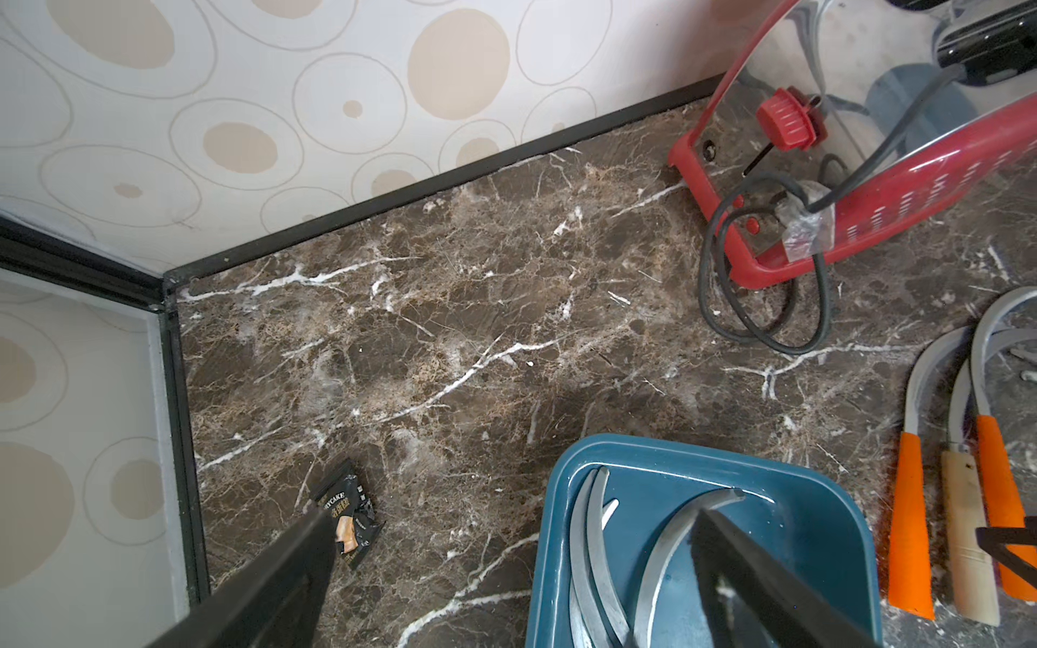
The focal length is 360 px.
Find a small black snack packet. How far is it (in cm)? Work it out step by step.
Location: (340, 495)
Endpoints: (329, 473), (367, 552)
Apparent size = √((367 − 329)² + (552 − 473)²) = 88 px
Real size ≈ 7.8 cm
Distance from the camera = focal length × real size ÷ apparent size = 360 × 7.8 ÷ 88 = 31.9 cm
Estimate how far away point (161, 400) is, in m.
0.431
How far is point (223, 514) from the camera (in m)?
0.360
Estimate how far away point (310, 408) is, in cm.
38.1
